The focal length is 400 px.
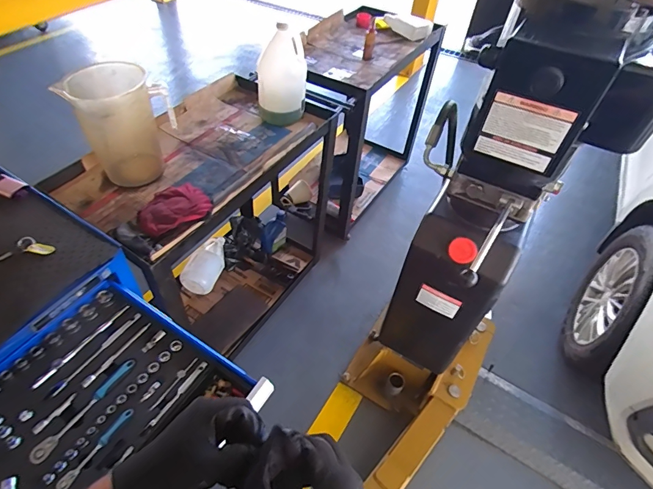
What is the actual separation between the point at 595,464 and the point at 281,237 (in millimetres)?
1533

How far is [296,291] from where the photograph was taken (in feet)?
6.12

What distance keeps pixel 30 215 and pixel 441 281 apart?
0.83m

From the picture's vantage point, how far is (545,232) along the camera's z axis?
2.37 m

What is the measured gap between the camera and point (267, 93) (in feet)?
4.38

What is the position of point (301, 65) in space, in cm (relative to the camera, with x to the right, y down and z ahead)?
(-8.9, -60.1, 131.9)

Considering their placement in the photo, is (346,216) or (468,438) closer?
(468,438)

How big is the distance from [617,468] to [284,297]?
4.578ft

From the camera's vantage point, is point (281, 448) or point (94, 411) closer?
point (281, 448)

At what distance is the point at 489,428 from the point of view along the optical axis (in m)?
1.52

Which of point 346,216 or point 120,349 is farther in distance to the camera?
point 346,216

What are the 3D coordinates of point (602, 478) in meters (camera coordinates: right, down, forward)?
(0.971, 0.828, 1.485)

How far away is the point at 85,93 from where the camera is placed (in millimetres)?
1035

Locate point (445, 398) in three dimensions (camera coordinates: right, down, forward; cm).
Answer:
(40.5, 53.1, 140.6)

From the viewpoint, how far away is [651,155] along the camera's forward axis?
1.88 meters

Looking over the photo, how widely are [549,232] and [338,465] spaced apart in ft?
7.81

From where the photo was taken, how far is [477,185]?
2.158 ft

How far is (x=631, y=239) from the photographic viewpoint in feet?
5.66

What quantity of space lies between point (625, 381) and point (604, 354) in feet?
0.60

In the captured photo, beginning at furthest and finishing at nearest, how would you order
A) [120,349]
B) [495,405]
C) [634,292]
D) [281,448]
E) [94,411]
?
1. [495,405]
2. [634,292]
3. [120,349]
4. [94,411]
5. [281,448]

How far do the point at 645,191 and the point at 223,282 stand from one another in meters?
1.81

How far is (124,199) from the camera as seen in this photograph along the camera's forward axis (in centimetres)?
106.2

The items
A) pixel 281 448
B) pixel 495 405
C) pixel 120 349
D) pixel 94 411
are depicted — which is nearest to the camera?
pixel 281 448
